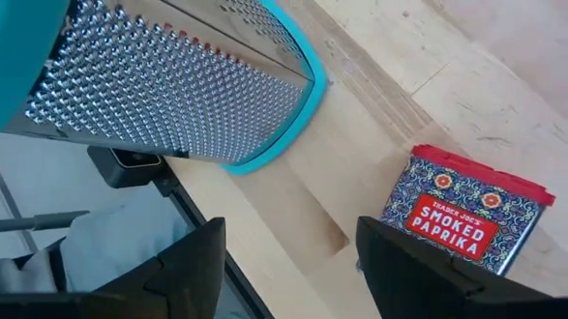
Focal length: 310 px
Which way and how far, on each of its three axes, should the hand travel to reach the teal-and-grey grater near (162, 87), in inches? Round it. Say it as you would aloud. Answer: left: two inches, then up: two inches, then forward: one inch
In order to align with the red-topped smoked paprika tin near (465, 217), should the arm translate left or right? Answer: right
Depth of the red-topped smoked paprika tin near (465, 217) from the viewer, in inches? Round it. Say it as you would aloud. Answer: six inches
